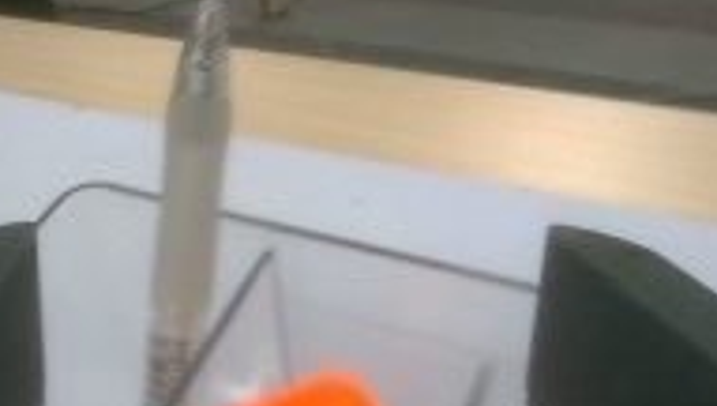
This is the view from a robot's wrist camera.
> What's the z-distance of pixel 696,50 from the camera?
Around 168.3 cm.
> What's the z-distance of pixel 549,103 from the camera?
Around 39.4 cm.
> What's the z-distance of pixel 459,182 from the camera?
Around 31.8 cm.
